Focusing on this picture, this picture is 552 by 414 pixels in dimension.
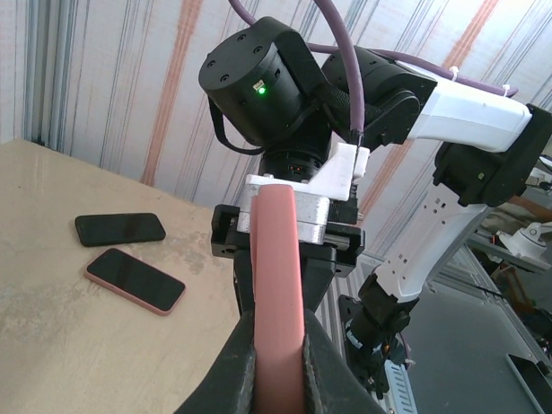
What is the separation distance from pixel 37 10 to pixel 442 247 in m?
0.83

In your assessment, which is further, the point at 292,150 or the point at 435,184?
the point at 435,184

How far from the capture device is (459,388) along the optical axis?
0.65 m

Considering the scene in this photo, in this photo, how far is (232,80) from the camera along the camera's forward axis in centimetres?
21.1

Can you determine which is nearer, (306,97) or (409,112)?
(306,97)

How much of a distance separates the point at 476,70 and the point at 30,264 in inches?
34.63

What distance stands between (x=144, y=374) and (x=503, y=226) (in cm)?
144.6

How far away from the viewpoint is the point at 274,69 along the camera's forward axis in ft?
0.70

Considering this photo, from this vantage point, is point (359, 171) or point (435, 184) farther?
point (435, 184)

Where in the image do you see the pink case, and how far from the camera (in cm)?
(276, 252), 8.7 cm

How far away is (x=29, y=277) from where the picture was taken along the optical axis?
494mm

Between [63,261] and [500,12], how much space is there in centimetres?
89.3

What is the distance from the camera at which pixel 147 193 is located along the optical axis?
771 mm

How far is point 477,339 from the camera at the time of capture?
2.664 ft

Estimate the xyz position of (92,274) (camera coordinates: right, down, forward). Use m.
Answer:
(-0.281, 0.103, 0.528)

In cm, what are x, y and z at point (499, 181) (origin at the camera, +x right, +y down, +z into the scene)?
(26.7, -3.0, 41.8)

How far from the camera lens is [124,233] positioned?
24.68 inches

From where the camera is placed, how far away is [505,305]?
1002 millimetres
